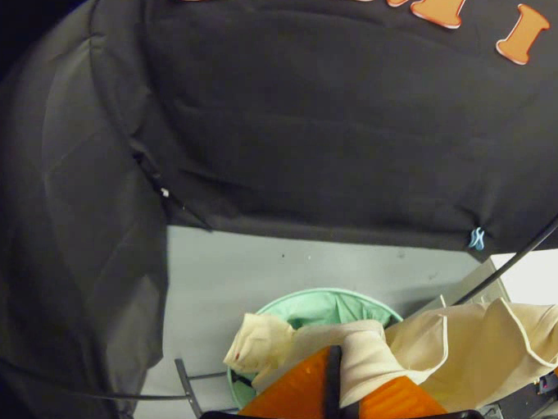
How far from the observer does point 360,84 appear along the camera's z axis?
1.937 ft

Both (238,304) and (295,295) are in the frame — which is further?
(238,304)

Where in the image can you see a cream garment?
[481, 343]

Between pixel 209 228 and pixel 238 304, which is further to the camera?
pixel 209 228

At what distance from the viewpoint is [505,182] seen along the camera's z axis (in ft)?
2.119

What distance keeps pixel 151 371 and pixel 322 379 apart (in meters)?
1.028

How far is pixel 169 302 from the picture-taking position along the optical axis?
3.032 ft

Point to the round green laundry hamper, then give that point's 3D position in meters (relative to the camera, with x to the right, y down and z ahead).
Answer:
(310,293), at (0.056, 0.186, 0.483)

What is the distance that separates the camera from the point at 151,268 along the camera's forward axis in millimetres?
894

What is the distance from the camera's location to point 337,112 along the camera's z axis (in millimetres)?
667

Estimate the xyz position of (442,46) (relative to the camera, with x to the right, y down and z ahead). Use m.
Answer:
(0.368, -0.499, 0.449)

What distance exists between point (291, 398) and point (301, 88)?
703 mm

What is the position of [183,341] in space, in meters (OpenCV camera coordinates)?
(-0.388, 0.531, 0.821)

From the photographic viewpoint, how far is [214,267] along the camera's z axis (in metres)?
1.026

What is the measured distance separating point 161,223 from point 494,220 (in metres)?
1.328

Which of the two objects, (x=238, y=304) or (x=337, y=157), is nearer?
(x=337, y=157)

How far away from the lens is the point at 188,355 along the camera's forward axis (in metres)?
0.785

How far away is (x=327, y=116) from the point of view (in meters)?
0.680

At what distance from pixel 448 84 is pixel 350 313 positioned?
70.9 centimetres
